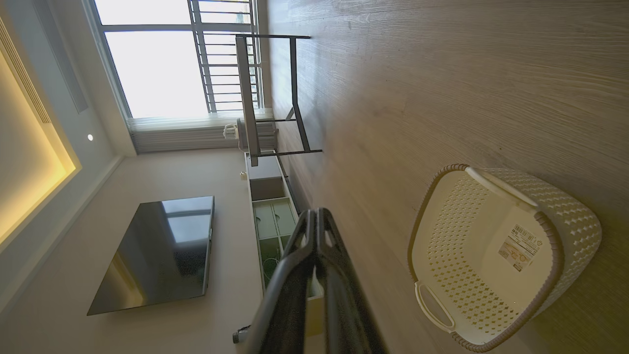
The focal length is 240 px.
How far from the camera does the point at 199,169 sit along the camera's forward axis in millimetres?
3126

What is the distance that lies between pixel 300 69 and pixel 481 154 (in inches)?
66.22

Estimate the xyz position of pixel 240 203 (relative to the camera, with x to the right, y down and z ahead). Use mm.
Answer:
(-776, 290, 2580)

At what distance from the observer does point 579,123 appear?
34.1 cm

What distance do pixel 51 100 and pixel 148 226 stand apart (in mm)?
1713

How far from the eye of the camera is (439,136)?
61.6 cm

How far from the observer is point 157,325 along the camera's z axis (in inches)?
58.62

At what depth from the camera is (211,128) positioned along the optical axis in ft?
11.485

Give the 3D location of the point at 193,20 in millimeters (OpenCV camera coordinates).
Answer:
(-1557, -2011, 3083)

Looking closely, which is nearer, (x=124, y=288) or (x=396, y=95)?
(x=396, y=95)

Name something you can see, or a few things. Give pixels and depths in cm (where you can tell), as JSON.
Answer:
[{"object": "television", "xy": [157, 250], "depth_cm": 187.1}, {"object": "dark-framed table", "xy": [270, 98]}, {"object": "basket", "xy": [491, 265], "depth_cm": 49.0}, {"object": "low cabinet", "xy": [267, 206], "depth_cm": 198.1}]

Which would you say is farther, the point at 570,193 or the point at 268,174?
the point at 268,174

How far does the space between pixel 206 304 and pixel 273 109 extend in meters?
2.569

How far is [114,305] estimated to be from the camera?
148.4 cm

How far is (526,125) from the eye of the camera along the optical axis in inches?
16.37

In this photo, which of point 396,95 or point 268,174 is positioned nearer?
point 396,95

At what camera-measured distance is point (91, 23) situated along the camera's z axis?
2.664 metres

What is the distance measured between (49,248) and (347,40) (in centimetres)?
274.9
